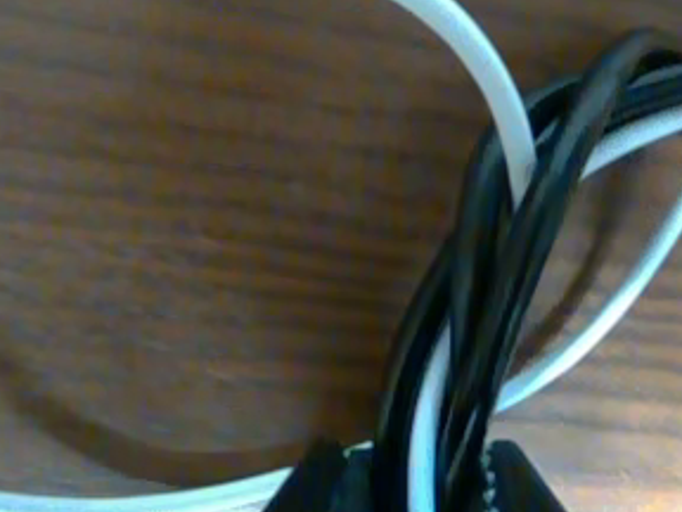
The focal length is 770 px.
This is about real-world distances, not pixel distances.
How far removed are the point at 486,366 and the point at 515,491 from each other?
14 mm

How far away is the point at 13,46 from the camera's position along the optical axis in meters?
0.084

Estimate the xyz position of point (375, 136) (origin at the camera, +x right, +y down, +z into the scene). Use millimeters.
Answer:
(4, -14, 92)

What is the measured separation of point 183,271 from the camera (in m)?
0.093

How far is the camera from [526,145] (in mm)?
86

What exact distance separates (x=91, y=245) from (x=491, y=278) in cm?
4.6

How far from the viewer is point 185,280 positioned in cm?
9.3

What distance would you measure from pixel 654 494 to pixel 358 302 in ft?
0.184

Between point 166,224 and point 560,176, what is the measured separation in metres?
0.045

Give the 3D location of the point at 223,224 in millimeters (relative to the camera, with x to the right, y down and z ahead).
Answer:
(-14, -4, 92)

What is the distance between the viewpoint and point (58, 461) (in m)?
0.097

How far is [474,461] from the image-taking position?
88 mm

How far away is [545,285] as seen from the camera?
101mm

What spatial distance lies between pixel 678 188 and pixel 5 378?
87 mm

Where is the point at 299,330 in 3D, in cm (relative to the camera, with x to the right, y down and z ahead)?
(-0.5, 0.9, 9.7)

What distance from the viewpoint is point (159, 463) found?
9.9 centimetres

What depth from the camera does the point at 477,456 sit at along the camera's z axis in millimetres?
88

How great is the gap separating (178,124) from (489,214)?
0.120ft
